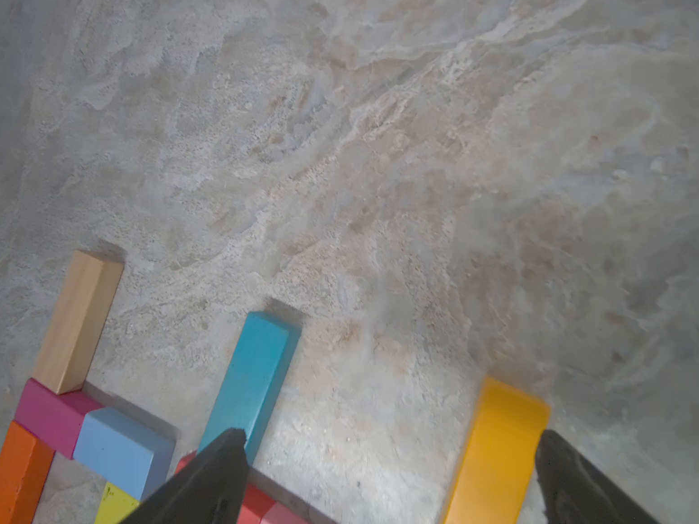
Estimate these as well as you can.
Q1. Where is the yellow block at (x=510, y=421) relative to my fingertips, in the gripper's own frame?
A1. Right by 5.6 centimetres, down by 3.5 centimetres, forward by 3.5 centimetres

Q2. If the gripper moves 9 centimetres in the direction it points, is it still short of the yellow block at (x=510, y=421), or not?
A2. No

